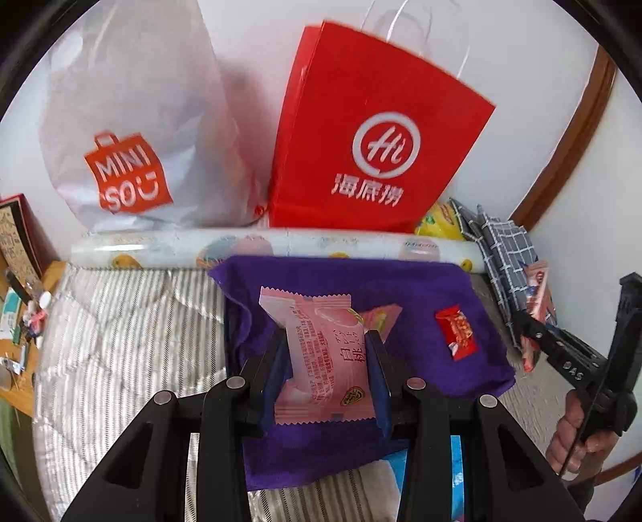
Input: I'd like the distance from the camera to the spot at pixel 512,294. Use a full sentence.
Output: The camera sees the spot at pixel 512,294 at a depth of 336 millimeters.
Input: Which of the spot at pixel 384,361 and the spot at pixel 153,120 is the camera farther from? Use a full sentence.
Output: Comparing the spot at pixel 153,120 and the spot at pixel 384,361, the more distant object is the spot at pixel 153,120.
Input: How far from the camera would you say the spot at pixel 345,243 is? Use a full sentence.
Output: Relative to the camera, the spot at pixel 345,243 sits at a depth of 290 millimeters.
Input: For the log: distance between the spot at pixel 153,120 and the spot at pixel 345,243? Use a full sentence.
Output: distance from the spot at pixel 153,120 to the spot at pixel 345,243 is roughly 242 millimeters
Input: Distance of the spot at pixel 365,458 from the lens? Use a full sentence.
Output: The camera sees the spot at pixel 365,458 at a depth of 150 millimeters.
